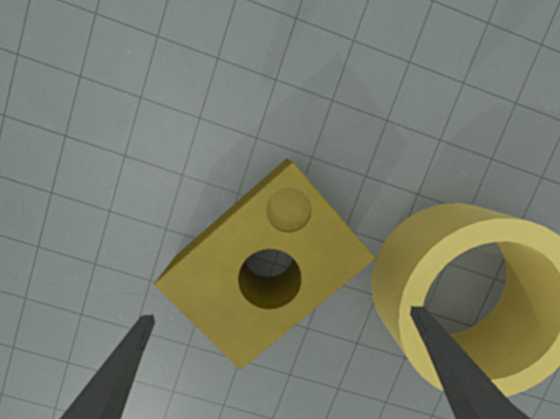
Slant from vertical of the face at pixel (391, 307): 0 degrees
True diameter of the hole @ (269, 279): 3.2 cm
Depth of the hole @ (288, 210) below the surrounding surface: 0.3 cm
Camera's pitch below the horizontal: 80 degrees
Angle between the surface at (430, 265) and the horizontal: 0 degrees
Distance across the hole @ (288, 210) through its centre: 2.2 cm
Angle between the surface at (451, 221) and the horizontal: 90 degrees
